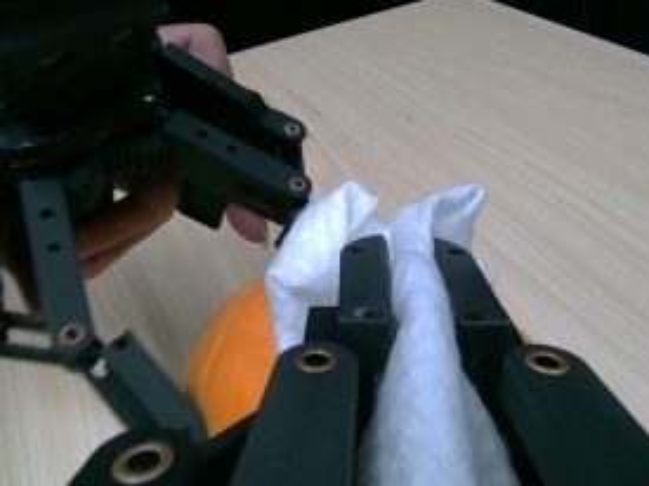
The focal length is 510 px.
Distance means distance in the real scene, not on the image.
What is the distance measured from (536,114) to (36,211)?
0.386 m

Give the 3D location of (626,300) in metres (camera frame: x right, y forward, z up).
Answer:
(0.162, 0.266, -0.031)

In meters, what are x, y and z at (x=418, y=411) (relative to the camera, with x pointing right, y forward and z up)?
(0.012, 0.063, -0.021)

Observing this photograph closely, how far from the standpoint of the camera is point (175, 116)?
0.164 m

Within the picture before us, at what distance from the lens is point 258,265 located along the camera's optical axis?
31.2 centimetres

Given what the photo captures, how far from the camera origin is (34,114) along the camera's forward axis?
0.148 meters

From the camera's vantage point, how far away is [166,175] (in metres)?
0.182

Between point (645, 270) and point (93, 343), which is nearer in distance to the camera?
point (93, 343)

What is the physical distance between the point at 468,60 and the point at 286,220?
406 millimetres

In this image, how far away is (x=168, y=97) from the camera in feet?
0.585

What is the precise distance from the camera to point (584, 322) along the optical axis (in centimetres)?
25.9

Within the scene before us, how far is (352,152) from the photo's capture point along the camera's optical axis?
1.296 feet

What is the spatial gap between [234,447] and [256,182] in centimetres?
10.6

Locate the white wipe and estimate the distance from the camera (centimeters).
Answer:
[416,428], 6.1 centimeters

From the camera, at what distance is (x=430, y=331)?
7.6 cm

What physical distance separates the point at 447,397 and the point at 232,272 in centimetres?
25.5

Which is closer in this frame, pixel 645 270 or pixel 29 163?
pixel 29 163

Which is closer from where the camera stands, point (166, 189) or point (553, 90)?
point (166, 189)
